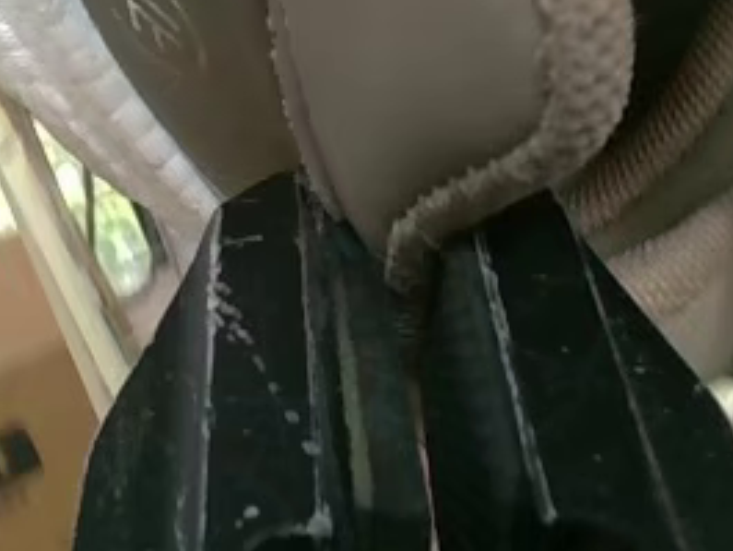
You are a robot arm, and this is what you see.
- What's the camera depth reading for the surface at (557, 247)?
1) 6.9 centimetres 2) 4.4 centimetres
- 1
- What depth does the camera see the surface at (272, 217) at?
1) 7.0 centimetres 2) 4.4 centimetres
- 1
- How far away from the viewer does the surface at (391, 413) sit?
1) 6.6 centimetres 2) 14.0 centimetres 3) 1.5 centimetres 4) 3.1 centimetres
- 1
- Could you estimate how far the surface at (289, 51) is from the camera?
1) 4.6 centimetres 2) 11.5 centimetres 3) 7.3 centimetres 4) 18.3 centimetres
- 3
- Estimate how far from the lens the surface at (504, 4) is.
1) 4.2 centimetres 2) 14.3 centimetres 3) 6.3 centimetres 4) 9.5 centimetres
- 3
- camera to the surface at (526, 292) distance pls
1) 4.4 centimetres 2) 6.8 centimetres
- 2
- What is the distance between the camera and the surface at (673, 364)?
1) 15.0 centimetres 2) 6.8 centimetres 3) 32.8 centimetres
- 2
